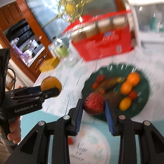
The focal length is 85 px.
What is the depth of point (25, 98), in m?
0.098
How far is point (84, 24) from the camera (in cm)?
32.2
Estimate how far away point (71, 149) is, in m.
0.204
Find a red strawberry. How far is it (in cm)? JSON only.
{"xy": [94, 105], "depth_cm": 10.3}
